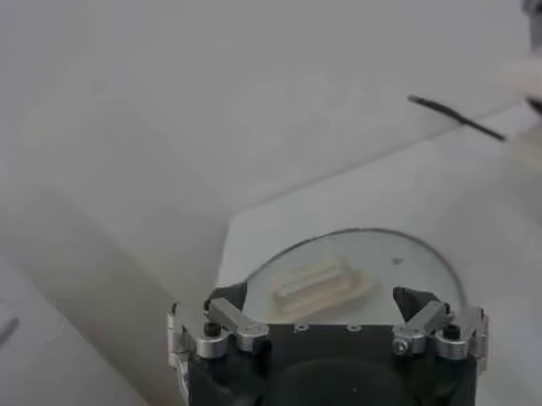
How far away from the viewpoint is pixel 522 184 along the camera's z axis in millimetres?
429

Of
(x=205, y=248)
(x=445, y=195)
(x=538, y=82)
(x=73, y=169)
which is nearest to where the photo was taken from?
(x=538, y=82)

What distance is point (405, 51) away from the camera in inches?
21.95

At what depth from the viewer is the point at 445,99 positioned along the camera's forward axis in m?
0.598

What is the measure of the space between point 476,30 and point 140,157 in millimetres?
584

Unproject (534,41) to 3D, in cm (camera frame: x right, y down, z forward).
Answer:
(20.2, -12.4, 26.0)

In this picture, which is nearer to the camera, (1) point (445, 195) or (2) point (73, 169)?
(1) point (445, 195)

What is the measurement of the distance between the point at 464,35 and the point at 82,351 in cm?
80.3

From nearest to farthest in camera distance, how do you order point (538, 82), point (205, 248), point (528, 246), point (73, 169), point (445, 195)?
point (538, 82)
point (528, 246)
point (445, 195)
point (73, 169)
point (205, 248)

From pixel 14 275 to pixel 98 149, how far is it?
0.749 ft

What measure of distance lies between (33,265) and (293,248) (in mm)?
541

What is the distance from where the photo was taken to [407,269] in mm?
388

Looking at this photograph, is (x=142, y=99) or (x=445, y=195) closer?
(x=445, y=195)

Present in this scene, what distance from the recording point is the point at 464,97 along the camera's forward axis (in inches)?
23.46

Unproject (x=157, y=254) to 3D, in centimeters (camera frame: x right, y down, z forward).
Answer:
(-22.0, 10.0, 72.7)

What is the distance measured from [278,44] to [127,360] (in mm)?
761

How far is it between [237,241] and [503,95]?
0.520 meters

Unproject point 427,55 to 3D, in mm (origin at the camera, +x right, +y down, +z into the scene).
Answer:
(251, -236, 560)

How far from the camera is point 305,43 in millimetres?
554

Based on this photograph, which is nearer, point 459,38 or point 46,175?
point 459,38

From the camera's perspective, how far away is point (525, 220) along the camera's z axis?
379 millimetres

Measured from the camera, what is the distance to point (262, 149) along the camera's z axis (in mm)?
635

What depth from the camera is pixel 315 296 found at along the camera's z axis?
0.362m
